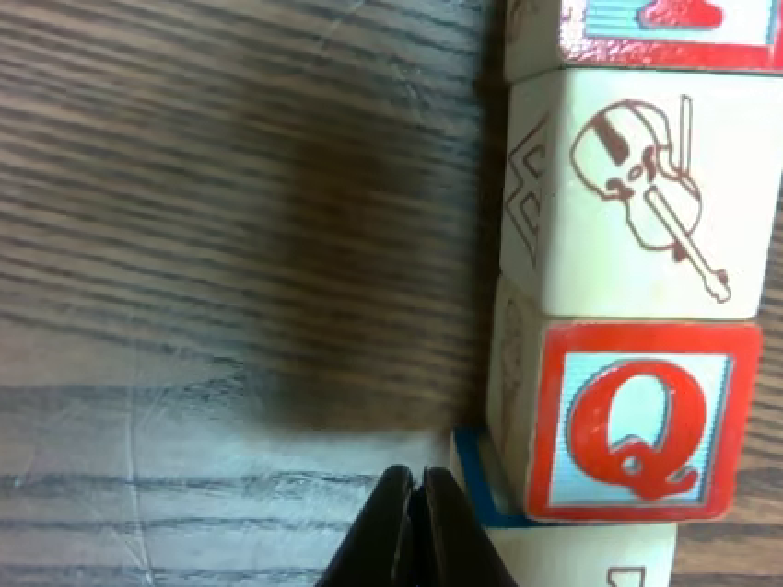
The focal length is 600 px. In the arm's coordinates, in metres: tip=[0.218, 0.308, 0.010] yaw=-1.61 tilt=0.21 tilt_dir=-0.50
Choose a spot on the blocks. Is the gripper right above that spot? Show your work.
Blocks: pixel (653, 184)
Going straight down, the gripper lands at: (405, 443)
Offset right in the picture ≈ 0.028 m
Offset up in the picture ≈ 0.050 m
Picture right, in the arm's axes = (cos(yaw), sin(yaw)) = (cos(-1.61), sin(-1.61)) = (-0.039, -0.999)
Picture up, in the arm's axes = (-sin(yaw), cos(yaw)) = (0.999, -0.039)
Move = offset right * picture right + offset up * picture up = 0.028 * (-0.039, -0.999) + 0.050 * (0.999, -0.039) = (0.049, -0.030) m
Goal = tip + move = (0.218, 0.308) + (0.049, -0.030) = (0.267, 0.278) m
Length of the move = sqrt(0.049^2 + (-0.030)^2) = 0.057 m
Lined up (within 0.02 m)? 0.057 >= 0.02, so no
